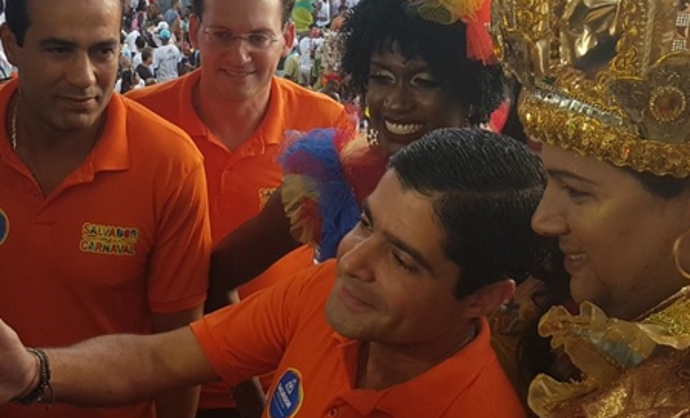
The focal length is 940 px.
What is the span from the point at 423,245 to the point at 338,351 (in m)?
0.29

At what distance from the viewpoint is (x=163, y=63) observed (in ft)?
37.8

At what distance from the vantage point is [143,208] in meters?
2.34

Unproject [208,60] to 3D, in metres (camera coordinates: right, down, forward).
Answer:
(-0.45, -0.49, 3.09)

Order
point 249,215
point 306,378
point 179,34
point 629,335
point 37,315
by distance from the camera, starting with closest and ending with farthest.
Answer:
point 629,335
point 306,378
point 37,315
point 249,215
point 179,34

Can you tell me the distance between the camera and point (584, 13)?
168 cm

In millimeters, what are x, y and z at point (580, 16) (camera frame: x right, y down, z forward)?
(410, -338, 1685)

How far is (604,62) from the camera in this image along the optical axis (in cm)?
167

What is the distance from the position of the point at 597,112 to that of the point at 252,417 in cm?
135

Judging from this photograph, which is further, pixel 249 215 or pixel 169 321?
pixel 249 215

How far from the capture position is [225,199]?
2.94 meters

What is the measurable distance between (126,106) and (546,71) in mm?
1202

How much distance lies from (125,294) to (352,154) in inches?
28.3

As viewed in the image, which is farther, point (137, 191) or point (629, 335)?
point (137, 191)

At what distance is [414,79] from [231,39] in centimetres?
79

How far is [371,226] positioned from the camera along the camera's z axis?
178 centimetres

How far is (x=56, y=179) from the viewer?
2.35 meters

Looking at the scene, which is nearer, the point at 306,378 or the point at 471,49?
the point at 306,378

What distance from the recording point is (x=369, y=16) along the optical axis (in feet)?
8.97

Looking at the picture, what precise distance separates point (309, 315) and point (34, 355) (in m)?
0.57

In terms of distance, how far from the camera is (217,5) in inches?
123

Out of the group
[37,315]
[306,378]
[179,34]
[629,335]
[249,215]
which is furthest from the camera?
[179,34]

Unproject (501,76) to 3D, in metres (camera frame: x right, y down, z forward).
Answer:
(0.43, -0.37, 2.64)
